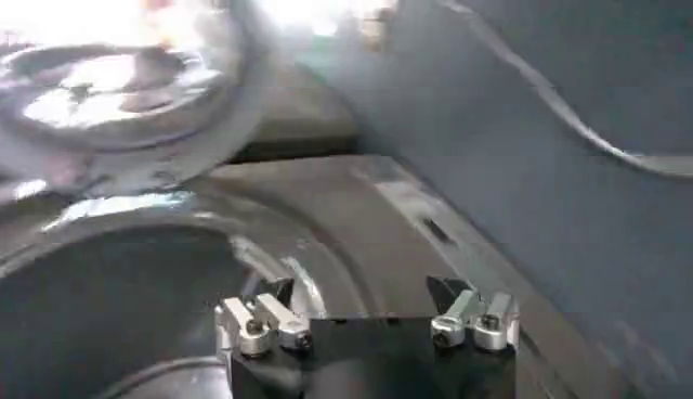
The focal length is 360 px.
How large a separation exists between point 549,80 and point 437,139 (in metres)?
0.185

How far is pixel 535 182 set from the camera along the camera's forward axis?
0.407m

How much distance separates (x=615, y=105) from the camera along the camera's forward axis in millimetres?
327

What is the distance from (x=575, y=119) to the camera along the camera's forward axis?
36.1cm

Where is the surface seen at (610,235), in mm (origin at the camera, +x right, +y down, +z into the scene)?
(254, 34, 338)

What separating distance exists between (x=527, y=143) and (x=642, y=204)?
13.2 centimetres

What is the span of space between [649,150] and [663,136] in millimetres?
14

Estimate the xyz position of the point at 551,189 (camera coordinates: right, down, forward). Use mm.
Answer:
(227, -12, 389)

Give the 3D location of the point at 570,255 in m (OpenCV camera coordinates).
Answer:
(0.239, 0.059, 0.375)

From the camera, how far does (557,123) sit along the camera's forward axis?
1.245ft

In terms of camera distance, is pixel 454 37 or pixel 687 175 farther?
pixel 454 37

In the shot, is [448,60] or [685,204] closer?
[685,204]

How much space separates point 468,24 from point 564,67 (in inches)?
6.52

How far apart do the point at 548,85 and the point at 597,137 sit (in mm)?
81

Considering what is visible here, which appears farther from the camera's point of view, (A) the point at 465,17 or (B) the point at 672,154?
(A) the point at 465,17

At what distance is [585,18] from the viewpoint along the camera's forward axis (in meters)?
0.349

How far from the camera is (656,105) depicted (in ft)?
0.984

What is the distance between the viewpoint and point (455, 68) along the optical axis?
0.510m

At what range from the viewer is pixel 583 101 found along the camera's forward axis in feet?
1.161

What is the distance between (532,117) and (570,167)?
0.241 feet

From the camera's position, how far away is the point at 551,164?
1.270ft
